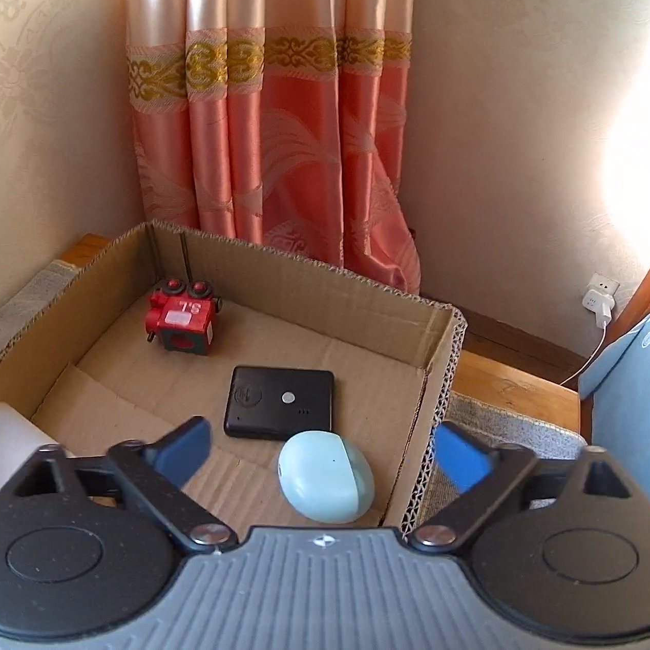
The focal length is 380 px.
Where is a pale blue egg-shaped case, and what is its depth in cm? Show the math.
Location: (324, 476)
Endpoints: (278, 477), (373, 477)
Size in the image = 373 - 278 = 95 px
Physical size ≈ 5.0 cm
Depth = focal length * physical size / size in the image = 380 * 5.0 / 95 = 20.0 cm
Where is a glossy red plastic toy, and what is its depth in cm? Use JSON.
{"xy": [181, 320], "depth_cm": 24.9}
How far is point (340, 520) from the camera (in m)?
0.178
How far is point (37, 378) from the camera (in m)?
0.211
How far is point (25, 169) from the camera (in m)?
0.282
